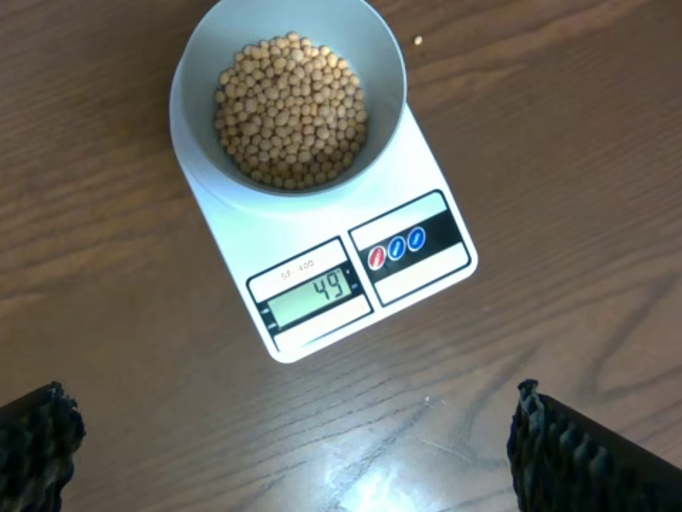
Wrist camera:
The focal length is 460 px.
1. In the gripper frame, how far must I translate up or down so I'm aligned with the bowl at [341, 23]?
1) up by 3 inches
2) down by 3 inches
1
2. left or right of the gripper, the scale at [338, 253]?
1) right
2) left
1
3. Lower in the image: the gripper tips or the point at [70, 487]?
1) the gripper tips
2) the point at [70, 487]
2
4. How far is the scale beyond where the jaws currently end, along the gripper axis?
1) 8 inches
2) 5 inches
1
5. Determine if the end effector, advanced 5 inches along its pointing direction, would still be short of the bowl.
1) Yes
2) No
1
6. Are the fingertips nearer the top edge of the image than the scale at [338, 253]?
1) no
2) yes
1
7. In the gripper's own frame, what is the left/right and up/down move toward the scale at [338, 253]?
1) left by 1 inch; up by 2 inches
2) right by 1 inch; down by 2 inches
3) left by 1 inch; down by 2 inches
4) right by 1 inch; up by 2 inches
2
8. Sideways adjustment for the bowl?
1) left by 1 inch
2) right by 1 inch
2
